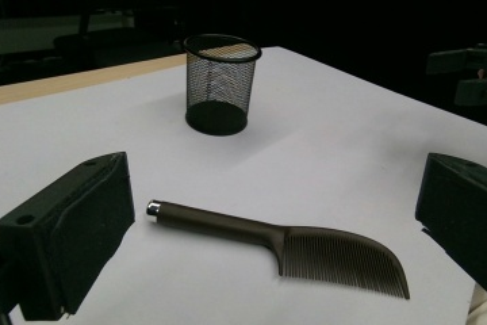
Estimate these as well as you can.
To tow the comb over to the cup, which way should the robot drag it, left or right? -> Left.
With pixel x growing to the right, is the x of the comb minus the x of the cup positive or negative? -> Positive.
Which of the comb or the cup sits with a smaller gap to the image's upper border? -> The cup.
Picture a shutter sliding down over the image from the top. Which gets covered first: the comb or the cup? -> The cup.
